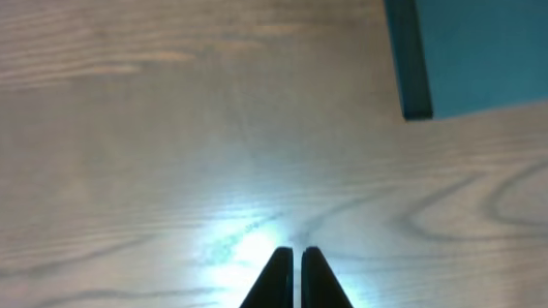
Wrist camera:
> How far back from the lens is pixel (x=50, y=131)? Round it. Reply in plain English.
Estimated at 38 centimetres.
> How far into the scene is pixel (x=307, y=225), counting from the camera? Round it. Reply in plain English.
Pixel (x=307, y=225) sits about 37 centimetres away.
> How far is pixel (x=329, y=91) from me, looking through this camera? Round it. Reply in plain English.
About 36 centimetres from the camera.
